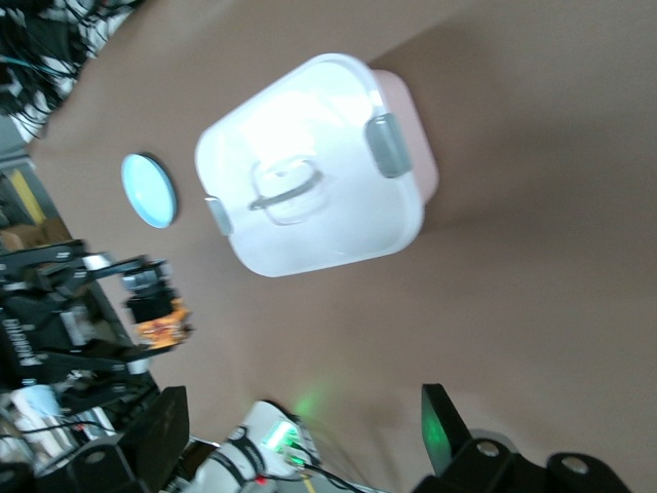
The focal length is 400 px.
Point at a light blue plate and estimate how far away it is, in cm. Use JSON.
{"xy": [147, 184], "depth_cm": 97.1}
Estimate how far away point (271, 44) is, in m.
0.625
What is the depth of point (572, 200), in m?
0.481
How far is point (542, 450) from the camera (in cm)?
65.1
